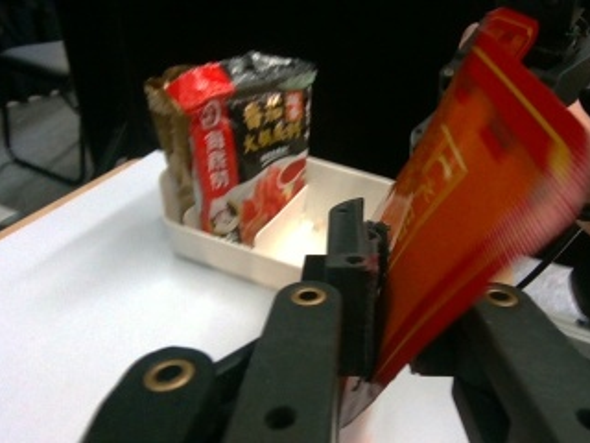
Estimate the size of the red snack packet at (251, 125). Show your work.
Real span ≈ 16.3 cm
Opposite edges: (235, 58), (273, 214)
Apparent span = √((273 - 235)² + (214 - 58)²) = 161 px
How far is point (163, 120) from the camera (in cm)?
37.3
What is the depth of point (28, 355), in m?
0.320
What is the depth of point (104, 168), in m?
1.447
